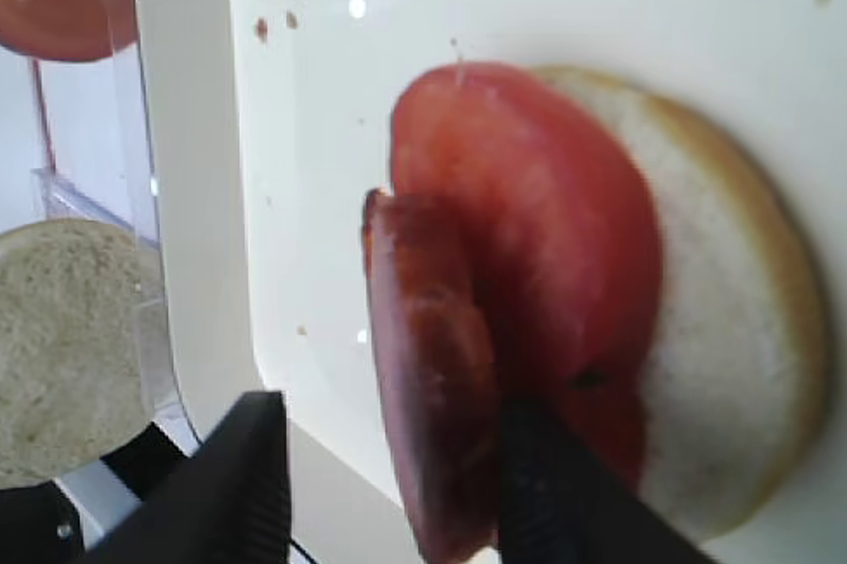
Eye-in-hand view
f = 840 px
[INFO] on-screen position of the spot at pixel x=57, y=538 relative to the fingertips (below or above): Below.
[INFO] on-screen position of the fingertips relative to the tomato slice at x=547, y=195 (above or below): Below.
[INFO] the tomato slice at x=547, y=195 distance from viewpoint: 12.6 centimeters.
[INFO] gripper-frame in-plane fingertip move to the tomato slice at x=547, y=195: Right: 2.3 centimeters and up: 3.2 centimeters.
